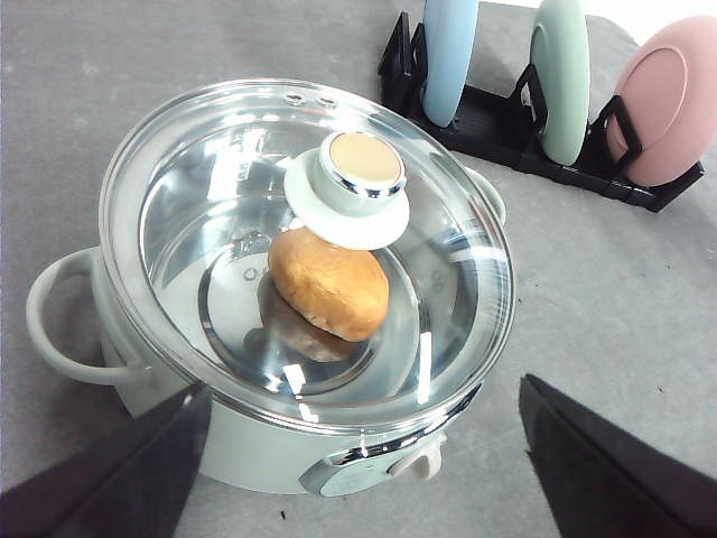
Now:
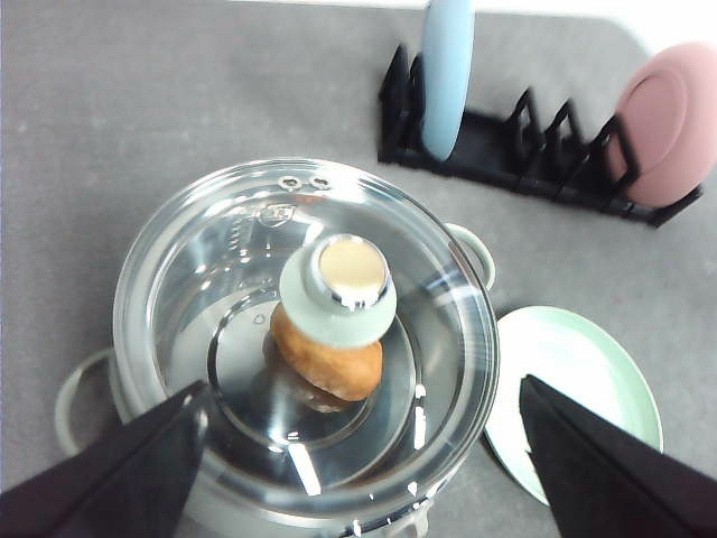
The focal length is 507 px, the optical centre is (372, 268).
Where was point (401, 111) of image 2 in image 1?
[403, 73]
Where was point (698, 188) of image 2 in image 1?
[700, 165]
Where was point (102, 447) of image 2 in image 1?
on the gripper
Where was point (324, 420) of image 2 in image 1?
[323, 367]
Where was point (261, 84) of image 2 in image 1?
[260, 49]
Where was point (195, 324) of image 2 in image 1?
[186, 257]
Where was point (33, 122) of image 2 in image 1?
[21, 64]
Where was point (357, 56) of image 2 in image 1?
[357, 33]
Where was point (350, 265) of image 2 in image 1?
[363, 158]
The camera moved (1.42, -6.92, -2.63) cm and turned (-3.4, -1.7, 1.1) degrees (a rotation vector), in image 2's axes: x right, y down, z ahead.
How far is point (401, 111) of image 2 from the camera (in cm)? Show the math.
In image 1: (403, 73)
Lens distortion: small
Corrected for the turn = (403, 73) rotated by (3.4, 1.7, -1.1) degrees = (415, 36)
Disparity in y = 36 - 111 = -75 px
Pixels from centre = 36 - 268 = -232 px
Depth = (focal length · move down - pixels from centre · move ahead) / disparity = (507 · (-6.92) - (-232) · (-2.63)) / (-75) = (-3508.44 - 610.16) / (-75) = -4118.6 / (-75) = 54.9 cm
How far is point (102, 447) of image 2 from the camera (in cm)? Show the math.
In image 1: it moves with the camera, so can't triangulate
Depth by eye ≈ 9.1 cm
